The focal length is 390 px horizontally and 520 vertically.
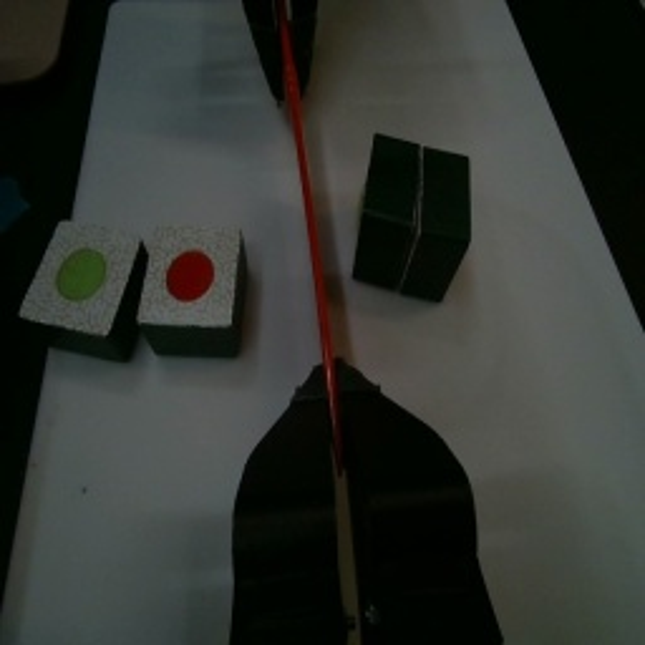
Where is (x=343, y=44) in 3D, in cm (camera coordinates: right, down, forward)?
(1.1, -12.4, 22.8)

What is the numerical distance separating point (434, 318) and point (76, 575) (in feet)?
0.486

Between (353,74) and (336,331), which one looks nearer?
(336,331)

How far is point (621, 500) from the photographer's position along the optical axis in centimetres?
14.1

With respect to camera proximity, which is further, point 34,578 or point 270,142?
point 270,142

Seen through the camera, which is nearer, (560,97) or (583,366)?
(583,366)

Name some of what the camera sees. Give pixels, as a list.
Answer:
- blade (306, 177)

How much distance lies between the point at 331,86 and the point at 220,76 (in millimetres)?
60

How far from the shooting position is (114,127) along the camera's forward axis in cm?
19.5

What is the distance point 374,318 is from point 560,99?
157 mm

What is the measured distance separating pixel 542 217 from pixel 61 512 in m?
0.222

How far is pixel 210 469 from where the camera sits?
0.138 m

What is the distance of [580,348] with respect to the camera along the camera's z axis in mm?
164

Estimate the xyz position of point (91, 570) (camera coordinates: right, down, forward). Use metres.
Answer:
(-0.076, 0.060, 0.125)

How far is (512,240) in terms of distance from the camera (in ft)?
0.599

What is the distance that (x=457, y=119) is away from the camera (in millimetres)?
209

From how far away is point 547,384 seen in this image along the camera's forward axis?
157 mm

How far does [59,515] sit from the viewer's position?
13.1 centimetres
